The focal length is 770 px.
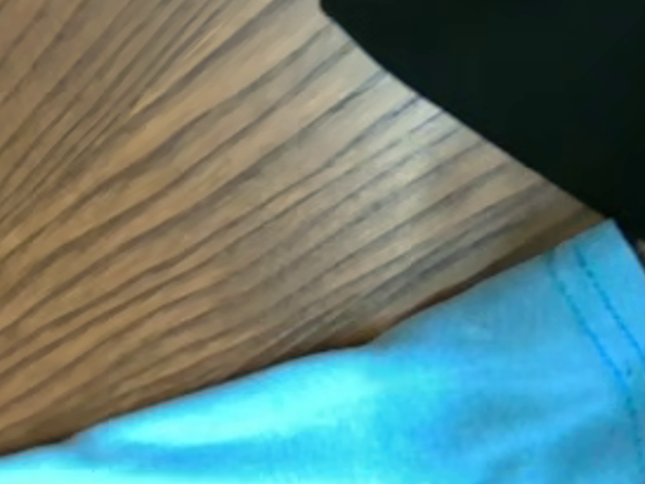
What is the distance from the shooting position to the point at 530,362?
183mm

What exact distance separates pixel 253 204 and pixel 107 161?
0.045 metres

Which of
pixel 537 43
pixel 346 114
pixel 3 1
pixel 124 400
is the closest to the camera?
pixel 537 43

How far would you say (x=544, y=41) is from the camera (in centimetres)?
16.1

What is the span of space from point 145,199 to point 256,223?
0.033 m

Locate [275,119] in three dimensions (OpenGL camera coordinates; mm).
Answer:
(-12, 30, -189)

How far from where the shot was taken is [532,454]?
0.189 metres

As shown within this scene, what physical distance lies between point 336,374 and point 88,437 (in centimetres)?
9.3

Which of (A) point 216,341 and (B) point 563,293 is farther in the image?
(A) point 216,341

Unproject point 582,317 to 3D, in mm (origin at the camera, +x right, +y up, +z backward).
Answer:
(58, -17, -176)

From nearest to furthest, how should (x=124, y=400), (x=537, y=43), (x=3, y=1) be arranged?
1. (x=537, y=43)
2. (x=3, y=1)
3. (x=124, y=400)

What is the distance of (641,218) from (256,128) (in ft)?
0.293

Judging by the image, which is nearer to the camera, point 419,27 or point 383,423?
point 419,27

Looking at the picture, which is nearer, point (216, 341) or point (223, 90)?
point (223, 90)

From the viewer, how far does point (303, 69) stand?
0.183 meters

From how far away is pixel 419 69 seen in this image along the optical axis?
171 millimetres

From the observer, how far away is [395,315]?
0.637 ft

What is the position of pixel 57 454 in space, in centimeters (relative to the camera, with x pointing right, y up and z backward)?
(-8.9, -7.1, -24.5)

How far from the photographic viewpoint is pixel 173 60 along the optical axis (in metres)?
0.193

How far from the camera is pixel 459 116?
172mm

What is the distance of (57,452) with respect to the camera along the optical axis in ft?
0.805

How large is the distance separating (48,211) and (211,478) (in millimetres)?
93

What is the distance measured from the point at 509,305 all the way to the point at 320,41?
0.075 m
